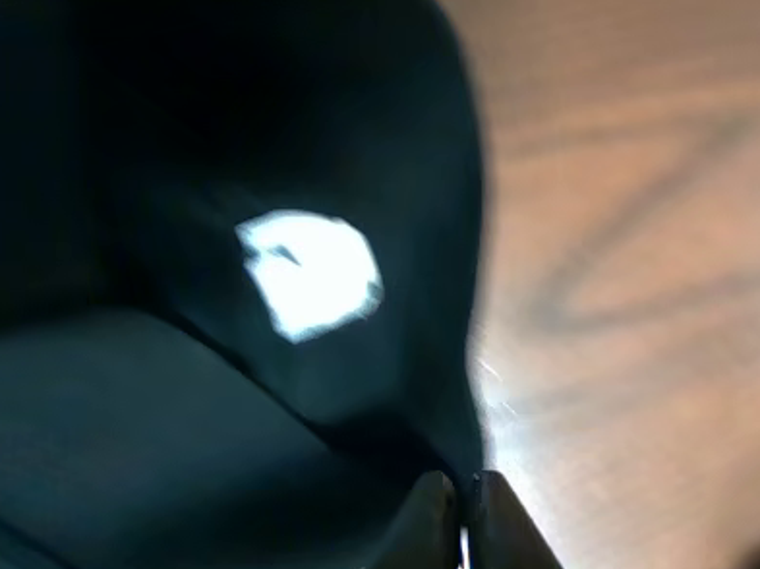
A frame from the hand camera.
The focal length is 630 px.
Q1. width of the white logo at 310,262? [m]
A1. Best guess: 0.033 m.

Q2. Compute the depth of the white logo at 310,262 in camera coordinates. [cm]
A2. It's about 18.2 cm away.

